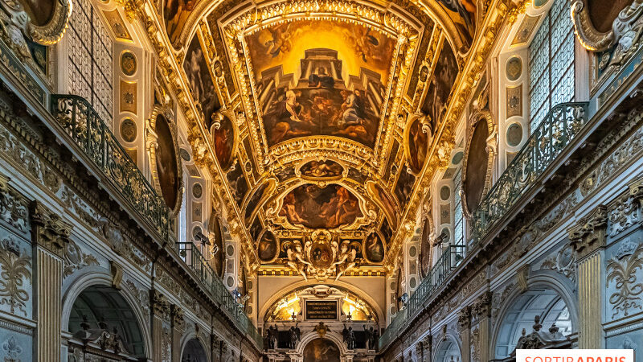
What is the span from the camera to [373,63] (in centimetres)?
2214

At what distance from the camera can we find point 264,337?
37906mm

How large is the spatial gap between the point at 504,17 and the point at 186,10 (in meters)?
7.64

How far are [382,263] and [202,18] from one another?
24.7 meters

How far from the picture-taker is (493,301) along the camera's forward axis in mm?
13438

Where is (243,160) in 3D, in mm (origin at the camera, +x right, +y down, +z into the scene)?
(-3242, -848, 26500)

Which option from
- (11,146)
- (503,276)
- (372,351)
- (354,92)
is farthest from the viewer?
(372,351)

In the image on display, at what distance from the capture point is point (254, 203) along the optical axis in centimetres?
3234

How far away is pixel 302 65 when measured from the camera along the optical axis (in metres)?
23.5

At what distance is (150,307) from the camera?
13008 mm

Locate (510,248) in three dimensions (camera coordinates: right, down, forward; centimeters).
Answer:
(365, 129, 1234)

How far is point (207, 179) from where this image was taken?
69.1 ft

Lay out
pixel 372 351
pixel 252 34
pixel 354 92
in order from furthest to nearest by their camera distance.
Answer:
pixel 372 351, pixel 354 92, pixel 252 34

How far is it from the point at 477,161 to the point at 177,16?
8.10 metres

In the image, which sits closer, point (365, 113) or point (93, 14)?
point (93, 14)

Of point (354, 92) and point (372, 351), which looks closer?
point (354, 92)

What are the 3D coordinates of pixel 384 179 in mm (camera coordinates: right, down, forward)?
(2904, -55, 29484)

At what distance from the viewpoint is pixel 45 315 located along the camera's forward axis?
7.71 meters

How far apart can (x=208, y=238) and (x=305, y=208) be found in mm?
16805

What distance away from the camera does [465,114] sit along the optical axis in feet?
55.4

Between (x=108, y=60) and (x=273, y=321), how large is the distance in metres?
27.6

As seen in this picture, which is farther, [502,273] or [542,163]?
[502,273]

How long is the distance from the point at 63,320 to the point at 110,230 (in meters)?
2.24
